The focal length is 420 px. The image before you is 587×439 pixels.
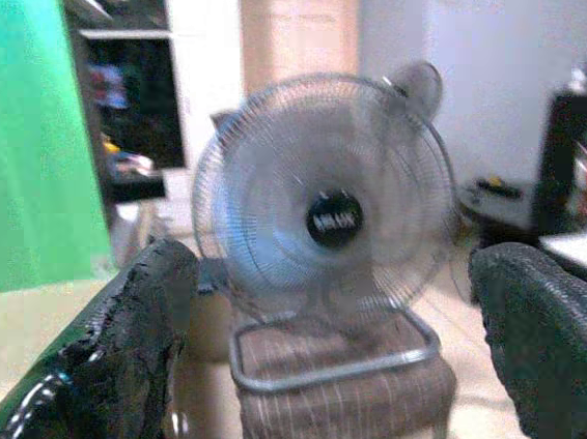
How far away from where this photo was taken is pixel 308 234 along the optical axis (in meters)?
0.659

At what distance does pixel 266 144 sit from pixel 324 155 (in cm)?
9.1

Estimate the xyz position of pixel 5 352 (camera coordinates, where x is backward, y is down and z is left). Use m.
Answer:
(-0.412, 0.129, 0.277)

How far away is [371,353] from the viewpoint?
758 millimetres

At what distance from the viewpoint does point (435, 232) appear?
697 mm

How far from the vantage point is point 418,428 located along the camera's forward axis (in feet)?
2.334

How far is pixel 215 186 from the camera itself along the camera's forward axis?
66.5 centimetres

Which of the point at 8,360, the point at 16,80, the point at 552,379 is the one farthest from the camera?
the point at 16,80

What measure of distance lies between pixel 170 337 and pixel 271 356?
0.740 meters

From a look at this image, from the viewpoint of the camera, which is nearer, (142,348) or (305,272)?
(142,348)

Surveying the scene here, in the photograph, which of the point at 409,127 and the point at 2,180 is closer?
the point at 2,180

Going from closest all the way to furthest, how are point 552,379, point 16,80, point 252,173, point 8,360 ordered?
point 552,379 < point 8,360 < point 16,80 < point 252,173

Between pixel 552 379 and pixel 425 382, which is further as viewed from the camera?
pixel 425 382

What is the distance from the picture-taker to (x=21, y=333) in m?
0.441

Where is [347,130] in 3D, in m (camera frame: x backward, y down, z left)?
(-0.650, -0.137, -0.085)

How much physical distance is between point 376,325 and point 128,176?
55.2cm

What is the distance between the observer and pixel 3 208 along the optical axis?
513mm

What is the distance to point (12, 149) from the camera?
19.58 inches

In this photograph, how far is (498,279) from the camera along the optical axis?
8.7 cm

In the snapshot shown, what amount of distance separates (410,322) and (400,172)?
1.082 feet

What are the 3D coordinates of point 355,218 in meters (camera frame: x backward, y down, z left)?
(-0.660, -0.001, -0.098)

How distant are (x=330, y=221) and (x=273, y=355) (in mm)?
304

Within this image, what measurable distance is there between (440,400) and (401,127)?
462 millimetres
